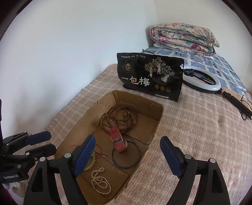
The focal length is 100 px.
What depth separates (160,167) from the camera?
0.587 ft

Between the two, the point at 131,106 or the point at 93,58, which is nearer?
the point at 131,106

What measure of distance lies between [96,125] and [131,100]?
0.417 feet

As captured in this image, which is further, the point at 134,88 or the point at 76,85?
the point at 76,85

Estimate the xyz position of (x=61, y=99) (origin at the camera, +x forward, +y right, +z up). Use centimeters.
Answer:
(37.8, -30.5, 5.0)

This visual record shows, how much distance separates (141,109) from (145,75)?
0.123m

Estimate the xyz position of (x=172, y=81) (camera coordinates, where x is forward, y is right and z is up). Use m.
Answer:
(0.260, 0.136, 0.084)

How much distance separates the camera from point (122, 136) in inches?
9.64

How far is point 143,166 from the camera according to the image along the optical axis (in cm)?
18.9

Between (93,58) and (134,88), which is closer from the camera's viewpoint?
(134,88)

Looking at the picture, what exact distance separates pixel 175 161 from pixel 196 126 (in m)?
0.219

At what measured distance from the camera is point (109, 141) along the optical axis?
242 millimetres

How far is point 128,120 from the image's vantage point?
0.273m

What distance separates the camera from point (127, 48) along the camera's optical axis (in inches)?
25.79

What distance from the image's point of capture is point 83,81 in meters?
0.452

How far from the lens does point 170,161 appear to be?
0.077 metres

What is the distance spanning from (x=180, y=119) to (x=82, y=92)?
0.423 meters
